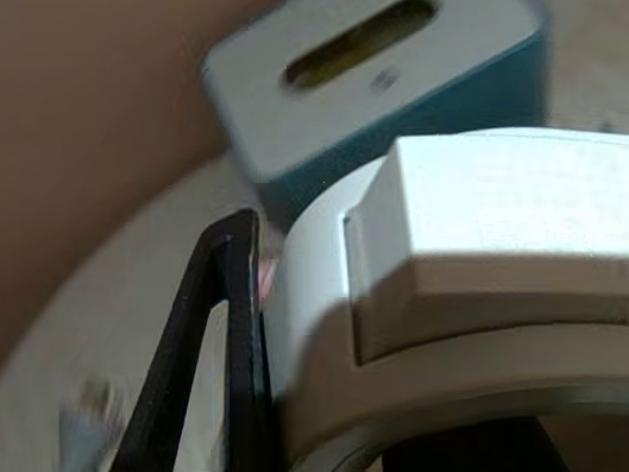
Say the depth of point <61, 169>.
Answer:
Approximately 480 mm.
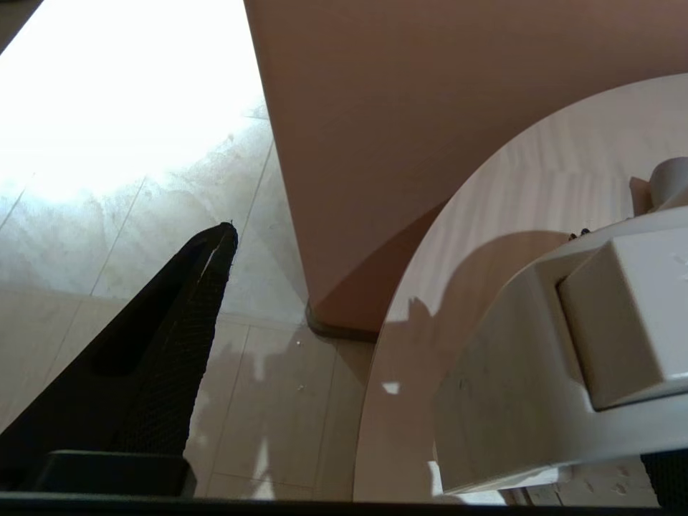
Say the depth of point <585, 89>.
Answer:
Approximately 396 mm.
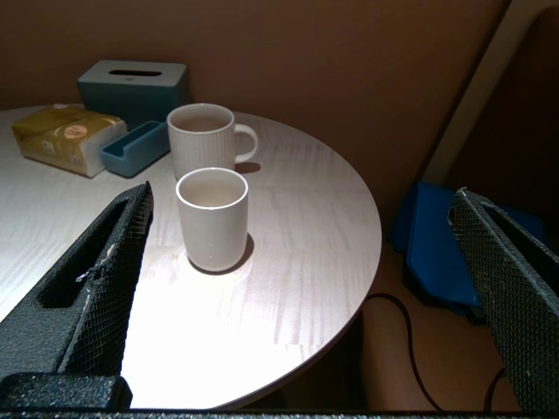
Say the depth of point <170, 166>.
Answer:
Approximately 580 mm.
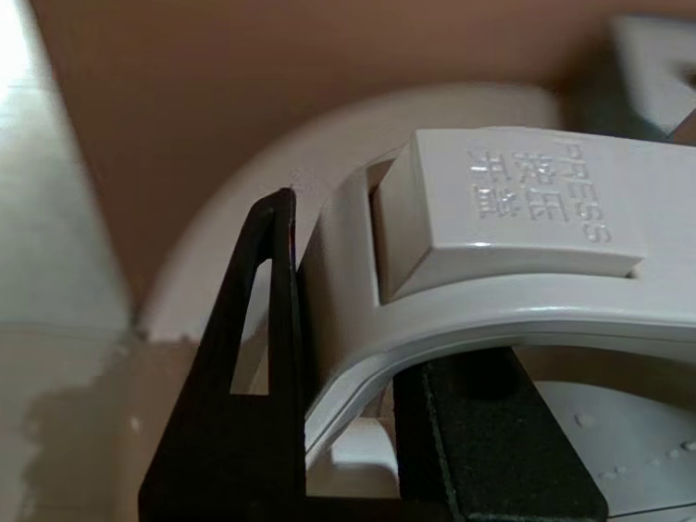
Say the depth of point <20, 76>.
Answer:
Approximately 1444 mm.
